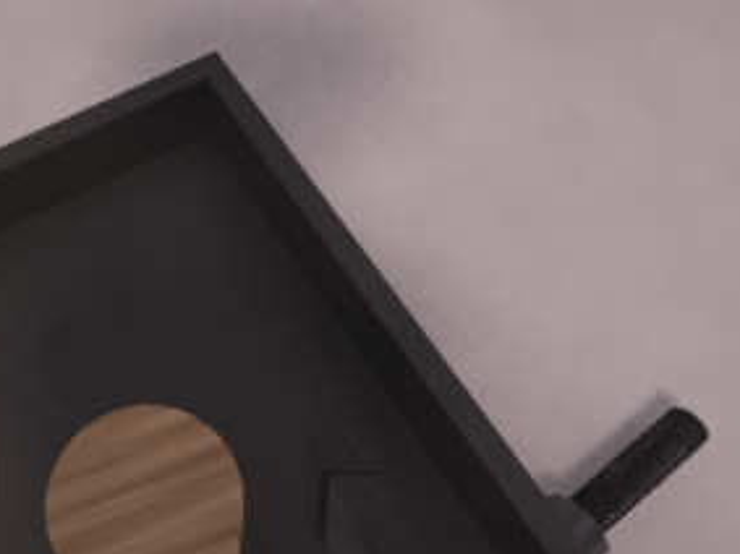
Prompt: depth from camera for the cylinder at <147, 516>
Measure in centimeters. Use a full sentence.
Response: The z-distance from the camera to the cylinder at <147, 516> is 16.5 cm.

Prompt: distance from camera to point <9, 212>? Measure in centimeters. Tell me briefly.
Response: The camera depth at point <9, 212> is 24.9 cm.

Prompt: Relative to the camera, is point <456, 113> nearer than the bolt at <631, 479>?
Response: no

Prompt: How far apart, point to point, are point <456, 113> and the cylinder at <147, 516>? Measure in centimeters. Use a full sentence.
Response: Point <456, 113> and the cylinder at <147, 516> sit about 18.6 cm from each other.

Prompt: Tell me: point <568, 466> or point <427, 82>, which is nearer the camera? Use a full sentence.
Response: Of point <568, 466> and point <427, 82>, nearest the camera position is point <568, 466>.

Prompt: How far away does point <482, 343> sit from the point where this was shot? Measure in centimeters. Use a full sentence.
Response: In this image, the depth of point <482, 343> is roughly 26.6 cm.

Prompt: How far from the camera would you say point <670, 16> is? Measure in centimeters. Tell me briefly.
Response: Point <670, 16> sits 33.6 cm from the camera.

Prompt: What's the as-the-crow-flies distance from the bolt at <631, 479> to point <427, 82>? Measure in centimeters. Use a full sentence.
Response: The distance from the bolt at <631, 479> to point <427, 82> is 14.5 cm.

